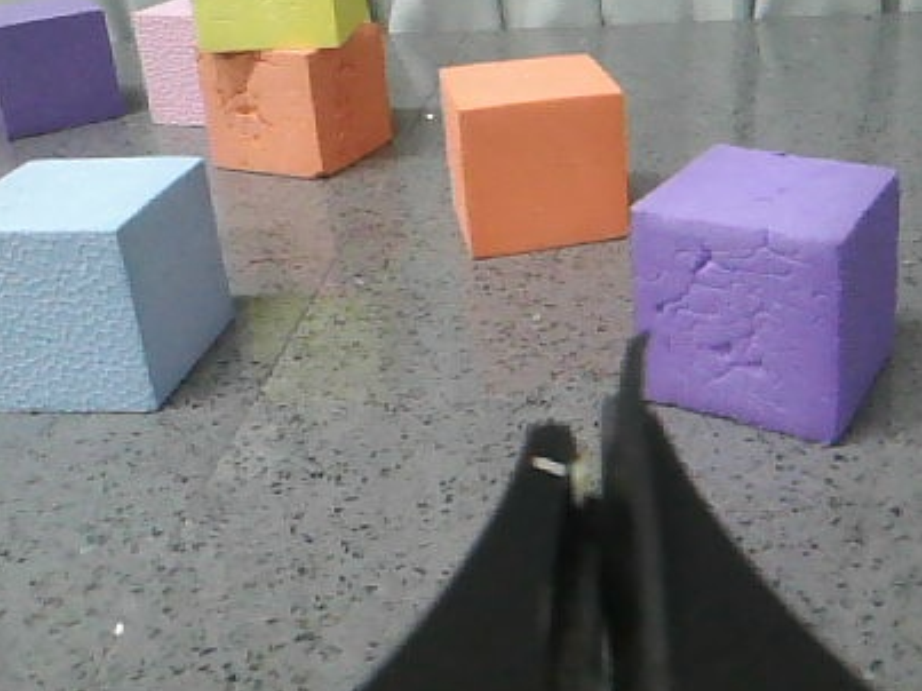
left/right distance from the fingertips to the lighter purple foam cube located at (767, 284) To line the gripper up with the lighter purple foam cube located at (767, 284), it needs to move 0.045 m right.
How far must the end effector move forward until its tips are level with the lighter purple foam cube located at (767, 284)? The remaining forward travel before the fingers are even with the lighter purple foam cube located at (767, 284) is 0.165 m.
